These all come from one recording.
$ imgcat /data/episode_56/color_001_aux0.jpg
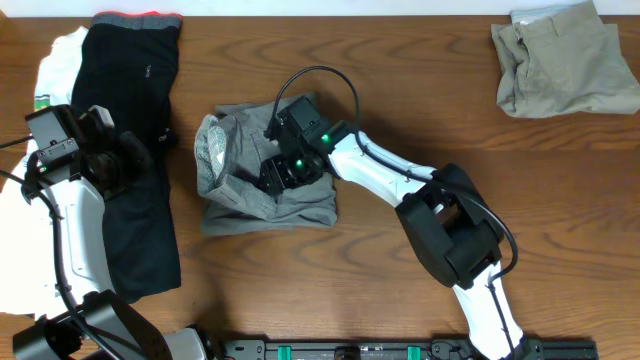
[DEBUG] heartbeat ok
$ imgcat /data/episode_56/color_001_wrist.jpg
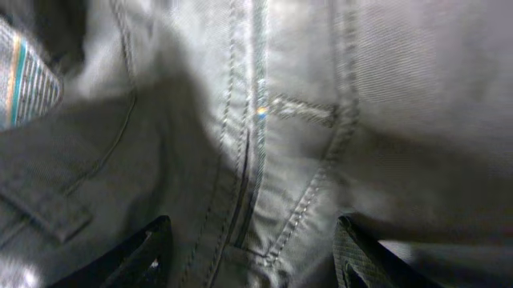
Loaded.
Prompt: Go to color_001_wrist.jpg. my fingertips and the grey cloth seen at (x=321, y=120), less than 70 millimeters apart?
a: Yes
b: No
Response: a

